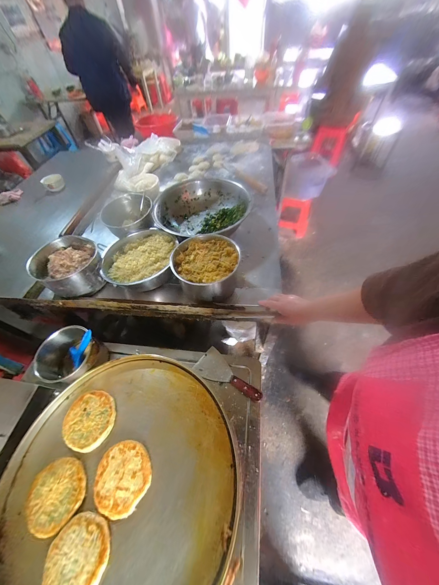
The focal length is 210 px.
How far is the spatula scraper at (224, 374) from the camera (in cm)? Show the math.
Opposite edges: (203, 354), (256, 401)
Physical span ≈ 20.8 cm
Span in the image = √((256 − 203)² + (401 − 354)²) = 71 px
Depth = focal length × physical span / span in the image = 210 × 20.8 / 71 = 61.5 cm
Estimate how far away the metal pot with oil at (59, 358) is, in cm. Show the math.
Opposite edges: (34, 375), (95, 338)
Physical span ≈ 21.1 cm
Span in the image = √((95 − 34)² + (375 − 338)²) = 71 px
Depth = focal length × physical span / span in the image = 210 × 21.1 / 71 = 62.4 cm
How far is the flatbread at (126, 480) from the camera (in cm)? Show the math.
Opposite edges: (123, 440), (123, 519)
Physical span ≈ 17.6 cm
Span in the image = 519 − 440 = 79 px
Depth = focal length × physical span / span in the image = 210 × 17.6 / 79 = 46.8 cm
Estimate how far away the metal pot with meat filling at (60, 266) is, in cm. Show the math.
Opposite edges: (26, 266), (100, 266)
Physical span ≈ 25.8 cm
Span in the image = 100 − 26 = 74 px
Depth = focal length × physical span / span in the image = 210 × 25.8 / 74 = 73.2 cm
